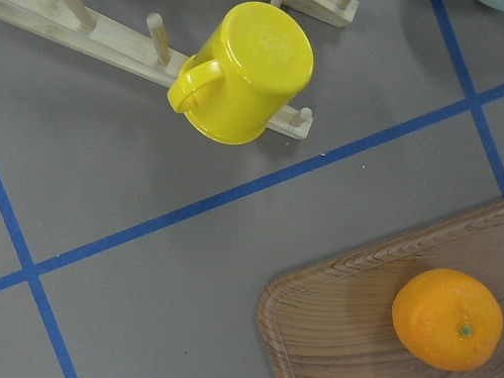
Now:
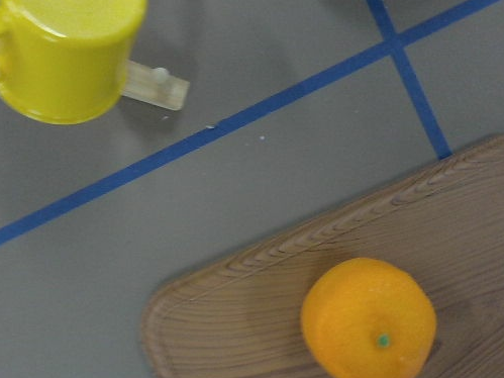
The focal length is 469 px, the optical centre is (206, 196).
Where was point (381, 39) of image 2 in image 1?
[463, 97]
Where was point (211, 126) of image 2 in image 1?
[323, 154]
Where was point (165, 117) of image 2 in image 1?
[287, 144]
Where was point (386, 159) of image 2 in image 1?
[461, 191]
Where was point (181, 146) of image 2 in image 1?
[299, 167]
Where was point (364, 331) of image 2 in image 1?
[450, 321]
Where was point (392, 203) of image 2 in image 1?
[466, 227]
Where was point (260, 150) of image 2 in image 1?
[361, 176]
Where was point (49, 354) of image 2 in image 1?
[180, 326]
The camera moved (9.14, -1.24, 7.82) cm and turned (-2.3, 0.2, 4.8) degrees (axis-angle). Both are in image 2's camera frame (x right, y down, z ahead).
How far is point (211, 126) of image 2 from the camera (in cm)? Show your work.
Match in image 1: (323, 154)
Lens distortion: small
With the camera's turn undone = (323, 154) rotated by (2.3, -0.2, -4.8) degrees = (317, 125)
Shift in x = 317 - 211 = 106 px
Pixels from centre = 317 - 206 = 111 px
Depth = (focal length * move right - pixels from centre * move ahead) / shift = (469 * 9.14 - 111 * 7.82) / 106 = (4286.66 - 868.02) / 106 = 3418.64 / 106 = 32.3 cm
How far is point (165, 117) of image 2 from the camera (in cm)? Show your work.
Match in image 1: (287, 144)
Lens distortion: small
With the camera's turn undone = (287, 144) rotated by (2.3, -0.2, -4.8) degrees = (280, 118)
Shift in x = 280 - 165 = 115 px
Pixels from centre = 280 - 206 = 74 px
Depth = (focal length * move right - pixels from centre * move ahead) / shift = (469 * 9.14 - 74 * 7.82) / 115 = (4286.66 - 578.68) / 115 = 3707.98 / 115 = 32.2 cm
